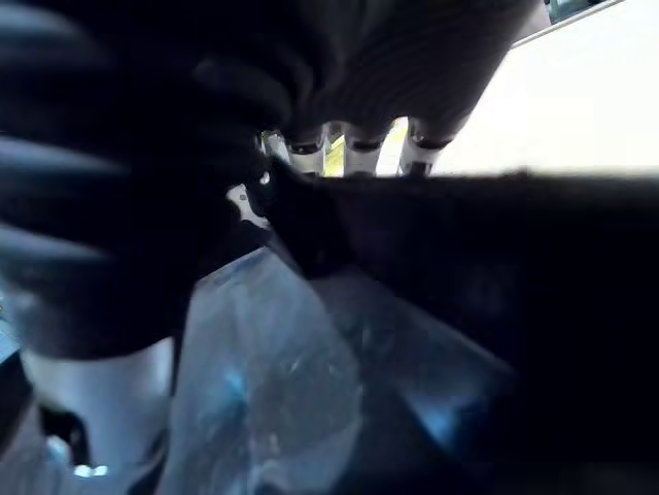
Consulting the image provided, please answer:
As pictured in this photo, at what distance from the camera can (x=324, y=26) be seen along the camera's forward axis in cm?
6.6

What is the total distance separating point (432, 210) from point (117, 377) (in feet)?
0.322

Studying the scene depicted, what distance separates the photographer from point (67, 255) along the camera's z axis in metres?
0.067

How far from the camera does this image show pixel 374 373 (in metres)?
0.117

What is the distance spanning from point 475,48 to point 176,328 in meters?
0.104

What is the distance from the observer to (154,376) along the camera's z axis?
0.300ft

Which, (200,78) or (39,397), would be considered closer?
(200,78)

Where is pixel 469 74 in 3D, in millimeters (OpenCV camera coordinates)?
(40, -49, 86)

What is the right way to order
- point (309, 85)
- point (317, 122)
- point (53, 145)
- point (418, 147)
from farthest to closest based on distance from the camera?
point (418, 147) > point (317, 122) > point (309, 85) > point (53, 145)

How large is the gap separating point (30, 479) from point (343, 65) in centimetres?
14.5

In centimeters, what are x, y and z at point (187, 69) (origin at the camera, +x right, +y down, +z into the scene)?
(-2.3, -3.5, 6.0)

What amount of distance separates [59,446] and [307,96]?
116 mm

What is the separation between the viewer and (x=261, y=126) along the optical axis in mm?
78

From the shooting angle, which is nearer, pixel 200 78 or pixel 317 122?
pixel 200 78

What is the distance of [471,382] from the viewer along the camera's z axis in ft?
0.305

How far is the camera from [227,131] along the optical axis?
7.2cm

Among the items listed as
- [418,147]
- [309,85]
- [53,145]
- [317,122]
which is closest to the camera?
[53,145]

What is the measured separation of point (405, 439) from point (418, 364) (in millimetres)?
23

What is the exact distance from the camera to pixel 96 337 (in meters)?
0.080

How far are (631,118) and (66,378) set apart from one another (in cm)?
23.9

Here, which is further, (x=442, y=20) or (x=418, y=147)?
(x=418, y=147)

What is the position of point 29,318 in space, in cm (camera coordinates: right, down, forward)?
(-6.4, 1.2, 7.3)

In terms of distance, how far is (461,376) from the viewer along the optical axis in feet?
0.313
